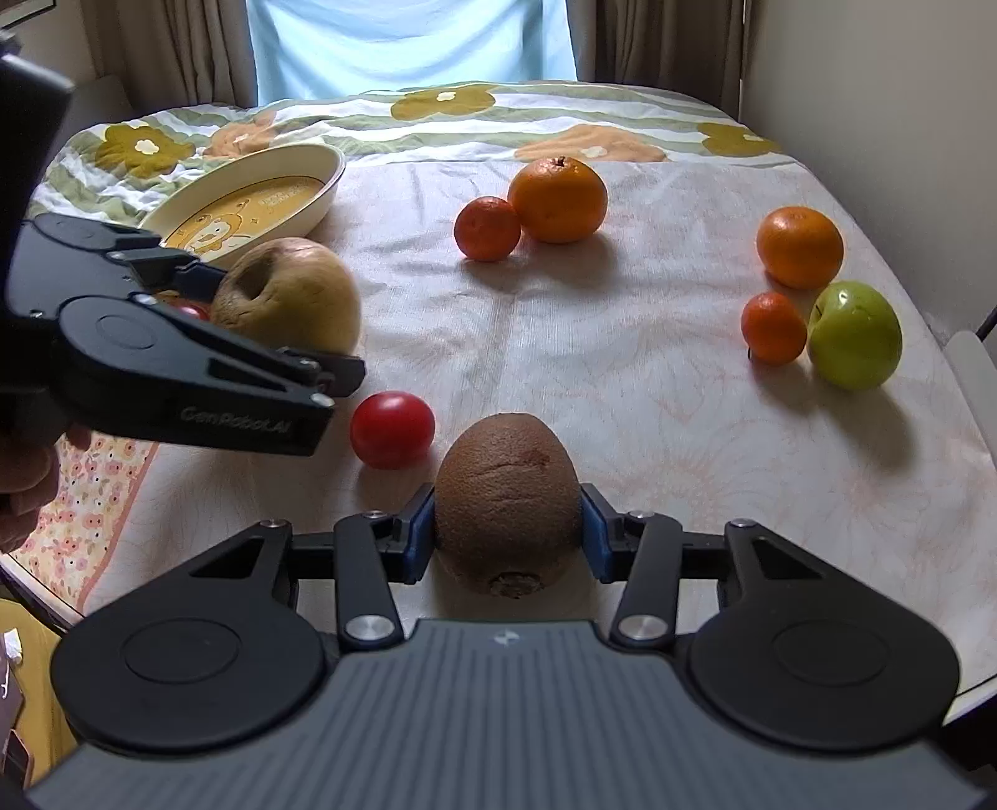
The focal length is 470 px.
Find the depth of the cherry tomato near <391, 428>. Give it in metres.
0.169 m
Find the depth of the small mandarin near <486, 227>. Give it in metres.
0.252 m
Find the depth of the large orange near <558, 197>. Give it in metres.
0.250 m
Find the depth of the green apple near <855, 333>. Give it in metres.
0.171 m
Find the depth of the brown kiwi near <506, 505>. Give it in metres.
0.116 m
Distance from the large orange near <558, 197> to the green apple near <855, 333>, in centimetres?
17.6 cm
